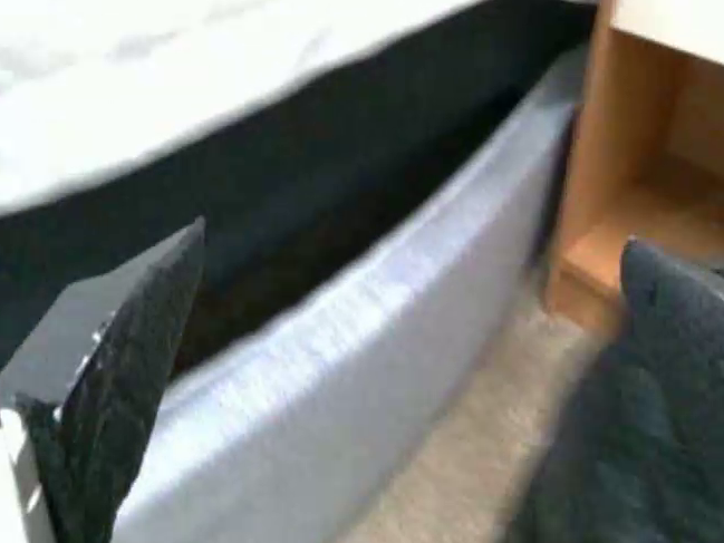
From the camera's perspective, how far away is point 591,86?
53.7 cm

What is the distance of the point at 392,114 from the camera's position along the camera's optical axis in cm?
41.4

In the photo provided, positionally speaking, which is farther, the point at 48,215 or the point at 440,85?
the point at 440,85

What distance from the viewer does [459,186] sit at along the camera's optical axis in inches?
19.37

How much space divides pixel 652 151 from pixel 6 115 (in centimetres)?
77.4

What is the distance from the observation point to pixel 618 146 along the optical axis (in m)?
0.639

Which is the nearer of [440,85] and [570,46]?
[440,85]

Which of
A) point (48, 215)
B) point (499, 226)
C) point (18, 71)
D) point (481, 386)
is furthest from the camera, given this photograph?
point (481, 386)

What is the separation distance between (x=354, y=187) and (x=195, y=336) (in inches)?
5.51

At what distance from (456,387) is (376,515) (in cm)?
13.2

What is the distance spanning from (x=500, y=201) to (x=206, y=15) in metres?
0.336

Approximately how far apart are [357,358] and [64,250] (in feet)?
0.645

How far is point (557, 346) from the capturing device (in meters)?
0.639

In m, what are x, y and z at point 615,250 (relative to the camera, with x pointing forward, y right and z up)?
(0.648, 0.305, 0.019)

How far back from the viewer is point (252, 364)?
1.172ft

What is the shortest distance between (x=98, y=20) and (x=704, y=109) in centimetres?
78.9

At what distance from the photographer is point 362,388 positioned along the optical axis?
16.18 inches

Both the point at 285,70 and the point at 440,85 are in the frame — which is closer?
the point at 285,70

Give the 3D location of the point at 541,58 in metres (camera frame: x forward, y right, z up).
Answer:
(0.584, 0.196, 0.174)

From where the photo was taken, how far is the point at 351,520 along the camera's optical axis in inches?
18.86

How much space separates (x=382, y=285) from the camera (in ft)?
1.355

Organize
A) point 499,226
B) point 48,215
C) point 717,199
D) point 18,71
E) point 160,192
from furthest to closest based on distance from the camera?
point 717,199 → point 499,226 → point 160,192 → point 48,215 → point 18,71

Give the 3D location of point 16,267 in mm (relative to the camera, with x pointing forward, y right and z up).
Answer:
(262, -167, 2)
